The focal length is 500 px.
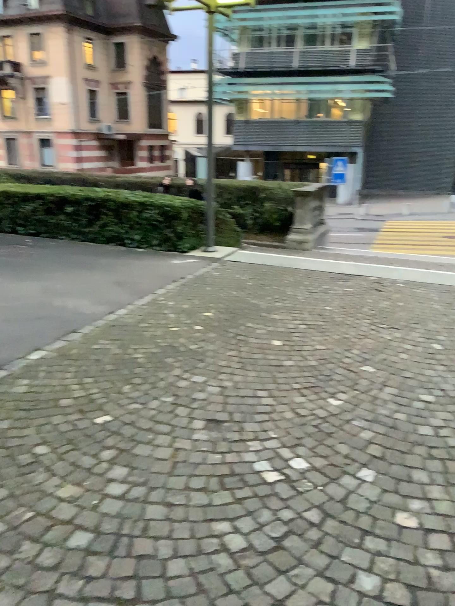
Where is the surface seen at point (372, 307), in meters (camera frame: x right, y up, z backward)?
(1.44, -0.11, -4.99)

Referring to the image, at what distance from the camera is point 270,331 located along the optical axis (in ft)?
14.2

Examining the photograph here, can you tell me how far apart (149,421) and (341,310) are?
2.65 metres

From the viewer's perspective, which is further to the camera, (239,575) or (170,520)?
(170,520)

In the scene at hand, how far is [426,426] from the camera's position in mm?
2912

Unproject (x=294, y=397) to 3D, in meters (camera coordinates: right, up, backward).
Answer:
(0.43, -0.64, -3.19)

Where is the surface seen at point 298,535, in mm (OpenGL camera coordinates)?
(292, -968, -2039)

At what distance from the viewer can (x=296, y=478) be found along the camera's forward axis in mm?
2398

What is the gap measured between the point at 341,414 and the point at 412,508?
83 cm

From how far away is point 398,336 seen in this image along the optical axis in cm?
428

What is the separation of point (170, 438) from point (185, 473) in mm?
320

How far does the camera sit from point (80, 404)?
3008 mm

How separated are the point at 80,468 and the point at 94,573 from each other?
641 millimetres

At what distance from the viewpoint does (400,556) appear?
195 cm

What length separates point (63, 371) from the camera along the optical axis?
3.44 metres

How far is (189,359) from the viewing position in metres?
3.71

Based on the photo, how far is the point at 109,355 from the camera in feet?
12.3

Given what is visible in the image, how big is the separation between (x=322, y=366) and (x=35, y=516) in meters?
2.19

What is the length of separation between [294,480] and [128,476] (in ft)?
2.57
